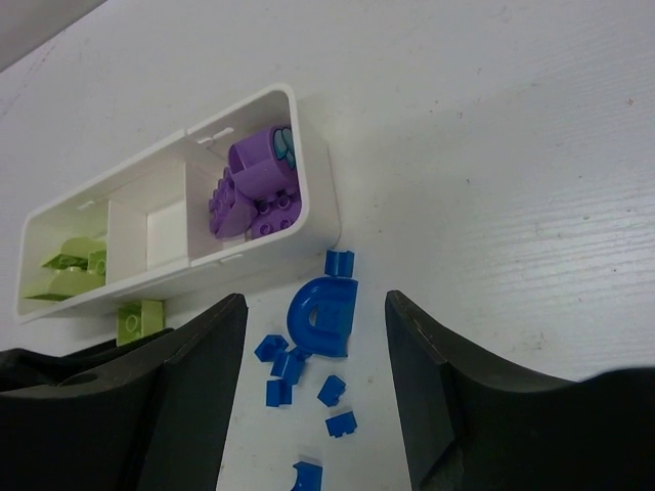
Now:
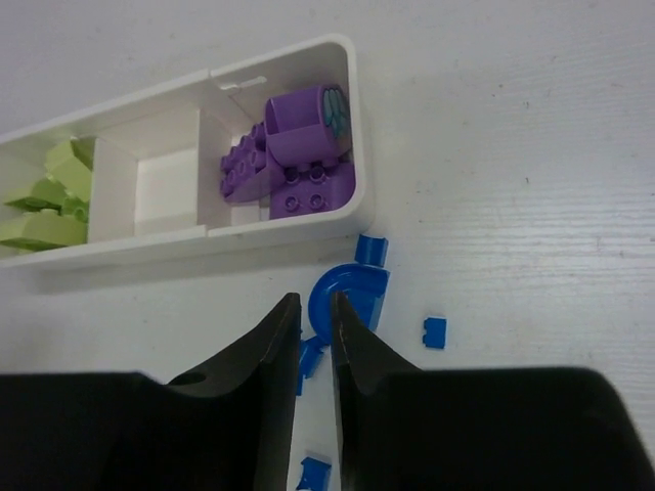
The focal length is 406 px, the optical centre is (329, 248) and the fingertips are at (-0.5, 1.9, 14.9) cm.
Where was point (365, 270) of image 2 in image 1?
[334, 281]
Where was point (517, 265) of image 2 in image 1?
[467, 259]
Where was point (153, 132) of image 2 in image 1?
[153, 188]
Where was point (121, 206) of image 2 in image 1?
[133, 254]
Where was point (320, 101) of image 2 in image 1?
[270, 140]
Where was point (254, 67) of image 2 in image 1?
[220, 120]
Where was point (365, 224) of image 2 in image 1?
[331, 240]
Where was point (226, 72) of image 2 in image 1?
[199, 128]
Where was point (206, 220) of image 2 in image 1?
[194, 255]
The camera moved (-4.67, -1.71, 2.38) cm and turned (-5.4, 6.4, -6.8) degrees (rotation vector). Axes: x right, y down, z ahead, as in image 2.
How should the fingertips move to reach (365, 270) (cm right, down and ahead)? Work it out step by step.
In image 1: (334, 281)
Lens distortion: small
Without the rotation = (334, 281) rotated by (5.4, -6.4, 6.8) degrees = (287, 240)
Shift in x = 287 - 365 = -78 px
Pixels from centre = 287 - 329 = -42 px
Depth = (focal length * move right - pixels from centre * move ahead) / shift = (406 * (-4.67) - (-42) * 2.38) / (-78) = (-1896.02 - (-99.96)) / (-78) = -1796.06 / (-78) = 23.0 cm
Right of the camera = (x - centre x) * depth / focal length = (365 - 329) * 23.0 / 406 = 2.0 cm
Down from the camera = (y - centre y) * depth / focal length = (270 - 248) * 23.0 / 406 = 1.2 cm
Offset = (right, down, depth) - fingertips = (2.0, 1.2, 23.0) - (-0.5, 1.9, 14.9) = (2.5, -0.7, 8.1) cm
Is that point where the fingertips would close? no
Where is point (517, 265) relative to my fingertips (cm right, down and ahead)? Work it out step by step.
In image 1: (467, 259)
Lens distortion: small
Without the rotation = (467, 259) rotated by (5.4, -6.4, 6.8) degrees = (418, 234)
Shift in x = 418 - 517 = -99 px
Pixels from centre = 418 - 329 = 89 px
Depth = (focal length * move right - pixels from centre * move ahead) / shift = (406 * (-4.67) - 89 * 2.38) / (-99) = (-1896.02 - 211.82) / (-99) = -2107.84 / (-99) = 21.3 cm
Right of the camera = (x - centre x) * depth / focal length = (517 - 329) * 21.3 / 406 = 9.9 cm
Down from the camera = (y - centre y) * depth / focal length = (265 - 248) * 21.3 / 406 = 0.9 cm
Offset = (right, down, depth) - fingertips = (9.9, 0.9, 21.3) - (-0.5, 1.9, 14.9) = (10.4, -1.0, 6.4) cm
Is that point where the fingertips would close? no
